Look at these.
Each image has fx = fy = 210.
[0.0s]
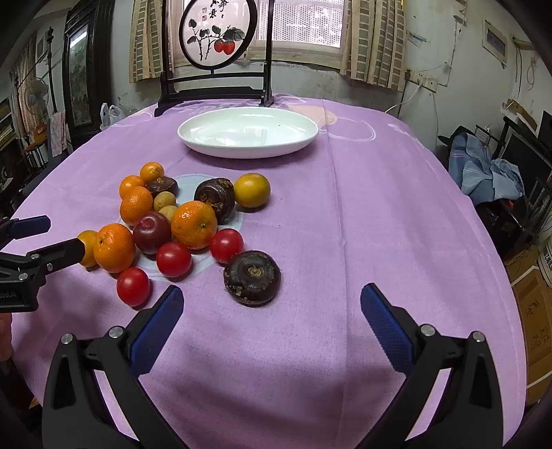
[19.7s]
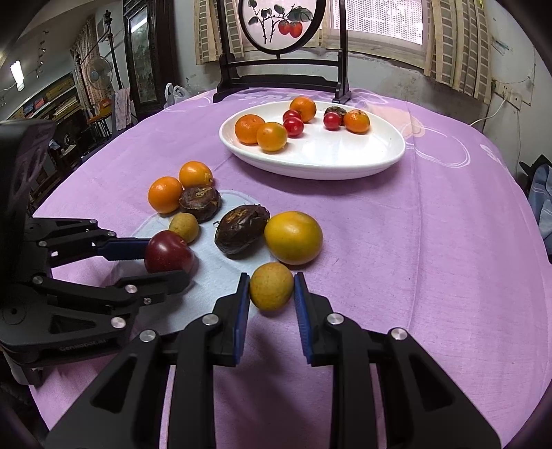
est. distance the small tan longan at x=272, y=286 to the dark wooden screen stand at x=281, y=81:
536 mm
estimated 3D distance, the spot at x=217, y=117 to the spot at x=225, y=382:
434 mm
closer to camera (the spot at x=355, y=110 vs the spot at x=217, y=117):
The spot at x=355, y=110
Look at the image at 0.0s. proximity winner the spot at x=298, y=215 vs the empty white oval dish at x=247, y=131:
The spot at x=298, y=215
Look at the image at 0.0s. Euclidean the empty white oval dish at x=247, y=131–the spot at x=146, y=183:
226 mm
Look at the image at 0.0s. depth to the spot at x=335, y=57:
820 mm
